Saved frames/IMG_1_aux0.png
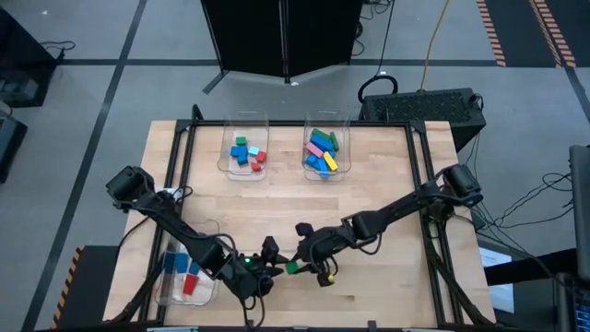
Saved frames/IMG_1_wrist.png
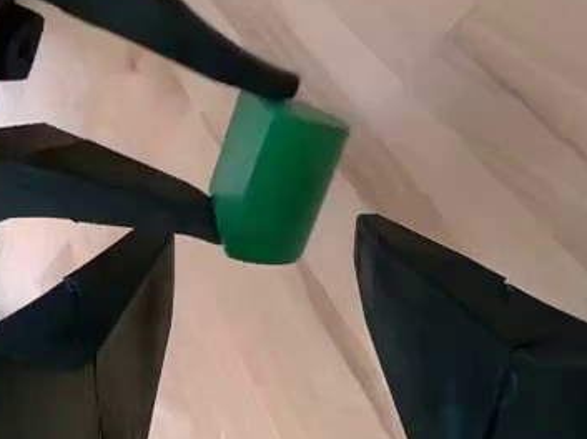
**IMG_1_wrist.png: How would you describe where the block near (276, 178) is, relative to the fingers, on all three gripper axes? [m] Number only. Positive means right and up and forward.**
(+0.002, +0.011, +0.008)

